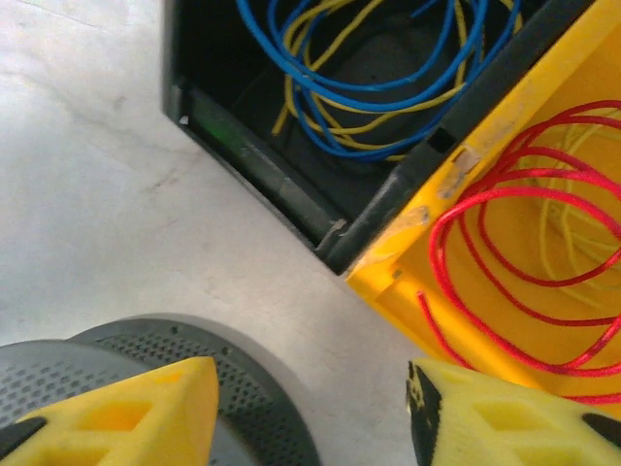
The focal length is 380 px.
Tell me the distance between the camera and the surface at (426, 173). 4.7 in or so.
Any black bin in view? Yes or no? yes
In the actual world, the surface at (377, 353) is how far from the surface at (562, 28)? Around 5.9 in, point to point.
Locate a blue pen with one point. I don't see a blue pen.
